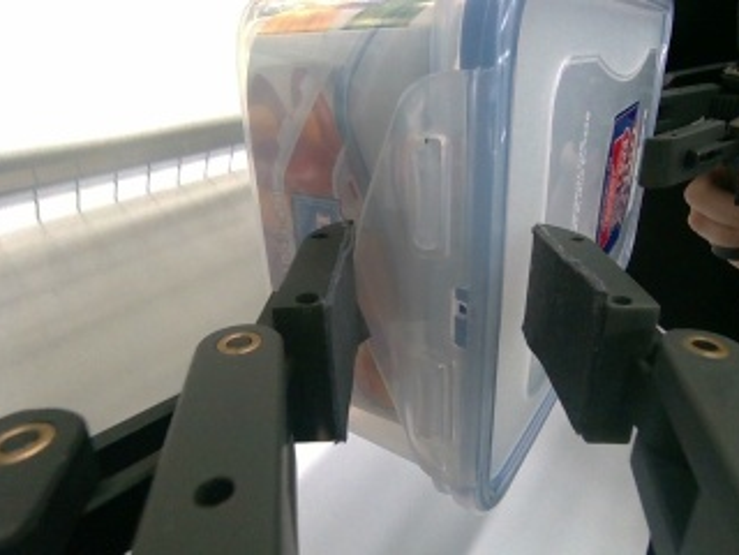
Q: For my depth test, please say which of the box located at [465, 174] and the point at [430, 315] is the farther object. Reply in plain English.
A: Of the box located at [465, 174] and the point at [430, 315], the one farther from the camera is the point at [430, 315].
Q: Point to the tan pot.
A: I can't answer that: there isn't a tan pot in the photo.
